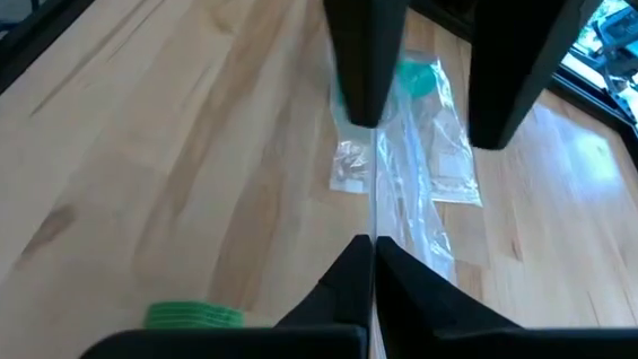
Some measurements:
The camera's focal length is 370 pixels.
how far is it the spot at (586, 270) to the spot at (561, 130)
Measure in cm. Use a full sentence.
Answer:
The straight-line distance between the spot at (586, 270) and the spot at (561, 130) is 23.0cm.
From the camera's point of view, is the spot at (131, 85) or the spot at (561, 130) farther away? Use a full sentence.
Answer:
Seen from the camera, of the spot at (561, 130) and the spot at (131, 85) the further one is the spot at (561, 130).
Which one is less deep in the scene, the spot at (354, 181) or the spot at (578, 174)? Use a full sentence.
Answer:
Comparing the spot at (354, 181) with the spot at (578, 174), the nearer to the camera is the spot at (354, 181).
